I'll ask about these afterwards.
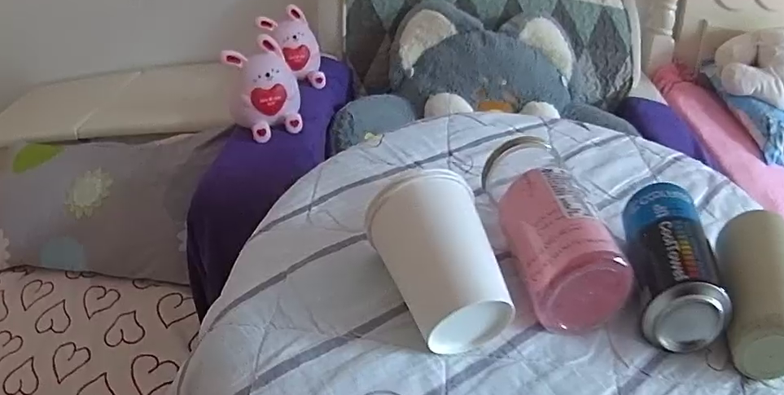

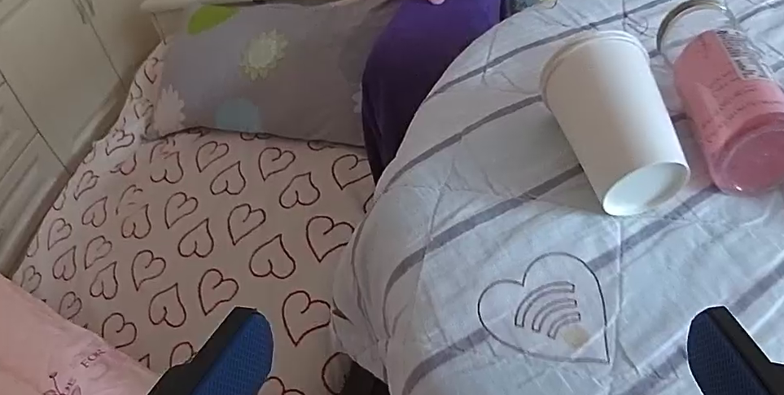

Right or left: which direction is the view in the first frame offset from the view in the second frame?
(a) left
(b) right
(b)
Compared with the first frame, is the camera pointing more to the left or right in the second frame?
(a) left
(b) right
(a)
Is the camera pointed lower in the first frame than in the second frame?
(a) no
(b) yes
(a)
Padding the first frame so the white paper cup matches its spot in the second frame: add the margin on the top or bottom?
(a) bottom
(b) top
(a)
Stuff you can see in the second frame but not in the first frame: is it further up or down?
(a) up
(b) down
(b)
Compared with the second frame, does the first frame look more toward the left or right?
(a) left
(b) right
(b)
